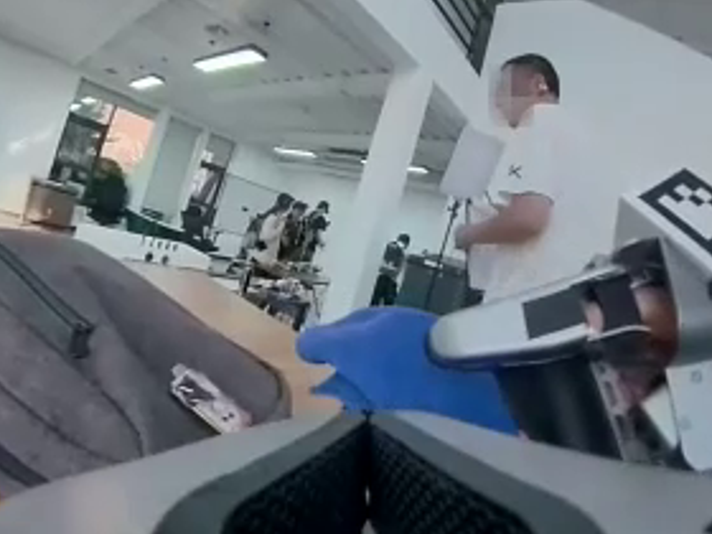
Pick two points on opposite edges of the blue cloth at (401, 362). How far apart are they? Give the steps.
Physical size ~ 10.8 cm
Opposite edges: (297, 346), (491, 376)
Size in the image = sqrt((491 - 297)**2 + (376 - 346)**2) = 196 px
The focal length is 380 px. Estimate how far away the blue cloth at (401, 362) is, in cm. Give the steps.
Depth = focal length * physical size / size in the image = 380 * 10.8 / 196 = 20.9 cm
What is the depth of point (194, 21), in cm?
322.5
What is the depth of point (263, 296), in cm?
222.5
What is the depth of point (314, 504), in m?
0.08
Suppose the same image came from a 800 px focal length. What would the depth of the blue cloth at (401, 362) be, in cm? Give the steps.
Depth = focal length * physical size / size in the image = 800 * 10.8 / 196 = 44.1 cm
